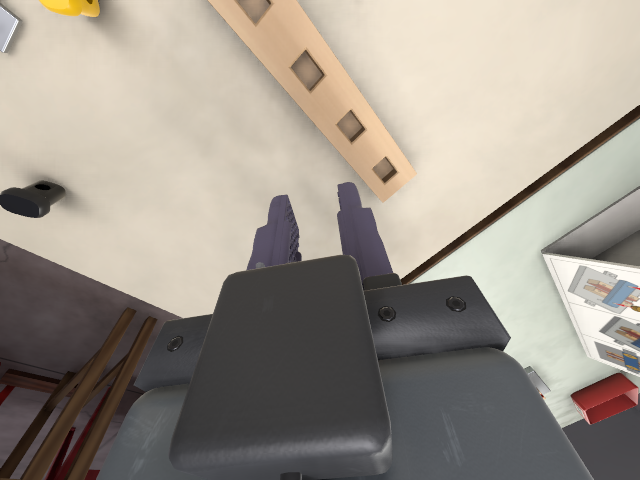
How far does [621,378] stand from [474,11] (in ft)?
3.050

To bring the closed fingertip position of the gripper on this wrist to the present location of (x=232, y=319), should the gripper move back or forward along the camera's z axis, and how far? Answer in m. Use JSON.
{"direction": "back", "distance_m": 0.108}

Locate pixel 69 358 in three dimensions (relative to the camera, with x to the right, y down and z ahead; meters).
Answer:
(-1.343, 0.636, 1.357)

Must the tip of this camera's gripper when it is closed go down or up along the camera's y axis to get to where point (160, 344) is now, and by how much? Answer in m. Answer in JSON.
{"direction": "down", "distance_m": 0.050}

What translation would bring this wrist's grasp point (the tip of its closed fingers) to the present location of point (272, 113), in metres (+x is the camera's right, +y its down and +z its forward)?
(-0.036, -0.081, 0.044)

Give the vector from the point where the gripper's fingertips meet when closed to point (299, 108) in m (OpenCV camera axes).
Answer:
(-0.014, -0.085, 0.045)

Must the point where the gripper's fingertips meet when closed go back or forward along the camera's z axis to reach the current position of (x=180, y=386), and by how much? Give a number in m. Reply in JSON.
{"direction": "back", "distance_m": 0.092}

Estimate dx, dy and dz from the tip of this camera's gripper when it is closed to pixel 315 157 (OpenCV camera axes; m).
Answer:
(-0.002, -0.054, 0.068)

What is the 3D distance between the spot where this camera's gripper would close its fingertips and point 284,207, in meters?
0.026

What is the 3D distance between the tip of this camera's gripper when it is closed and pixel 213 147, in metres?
0.113

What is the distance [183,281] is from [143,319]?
132.6 centimetres

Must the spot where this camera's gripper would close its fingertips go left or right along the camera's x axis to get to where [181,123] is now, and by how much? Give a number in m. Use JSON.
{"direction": "left", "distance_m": 0.104}

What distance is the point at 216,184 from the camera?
0.223 metres

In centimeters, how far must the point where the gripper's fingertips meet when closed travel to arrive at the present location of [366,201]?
11.4

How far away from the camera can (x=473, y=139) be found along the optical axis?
0.241 meters

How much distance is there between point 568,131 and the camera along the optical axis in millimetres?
253

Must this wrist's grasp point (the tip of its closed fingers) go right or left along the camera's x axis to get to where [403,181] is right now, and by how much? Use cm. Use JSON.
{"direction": "right", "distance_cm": 7.9}

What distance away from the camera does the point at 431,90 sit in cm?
21.1

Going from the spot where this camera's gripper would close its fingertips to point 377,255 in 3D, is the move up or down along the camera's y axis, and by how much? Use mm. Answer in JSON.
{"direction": "down", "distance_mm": 26}

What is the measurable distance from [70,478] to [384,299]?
126.6cm
